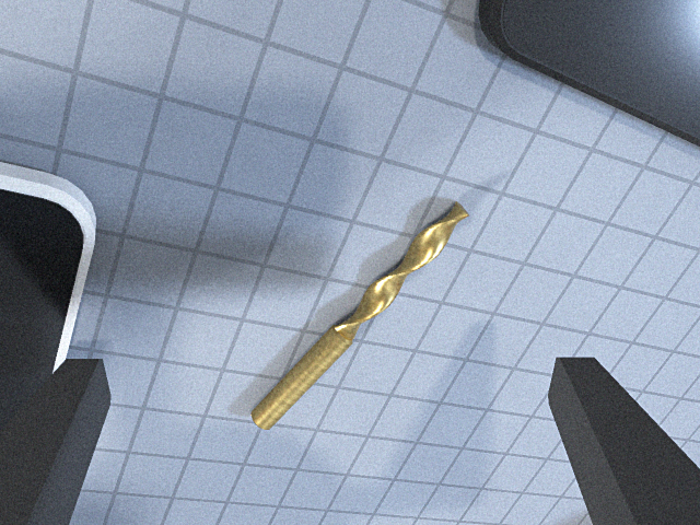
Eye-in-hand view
Question: distance camera point [544, 349]
Answer: 0.191 metres.

Question: does point [403, 445] exceed 0.5 metres in distance from the camera
Answer: No.

Question: Looking at this photo, what's the depth of point [465, 20]?
Answer: 0.135 metres.

